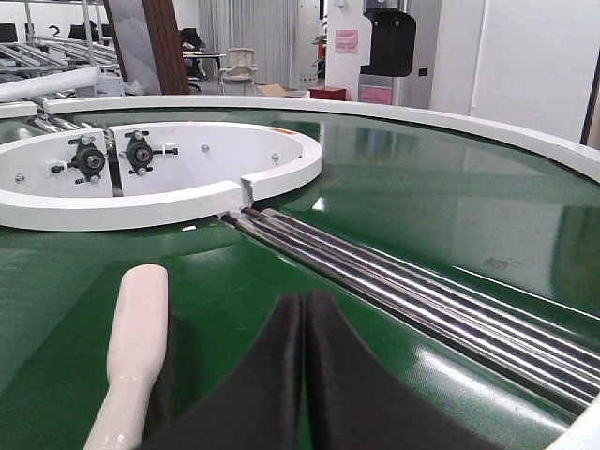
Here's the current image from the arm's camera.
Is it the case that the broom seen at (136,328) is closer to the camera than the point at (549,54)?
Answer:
Yes.
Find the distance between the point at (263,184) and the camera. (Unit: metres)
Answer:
0.714 metres.
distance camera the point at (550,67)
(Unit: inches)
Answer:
125.2 inches.
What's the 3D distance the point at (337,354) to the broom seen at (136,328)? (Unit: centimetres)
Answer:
27.0 centimetres.
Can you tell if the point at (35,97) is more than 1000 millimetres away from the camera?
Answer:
Yes.
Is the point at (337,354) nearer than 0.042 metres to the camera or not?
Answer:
No.
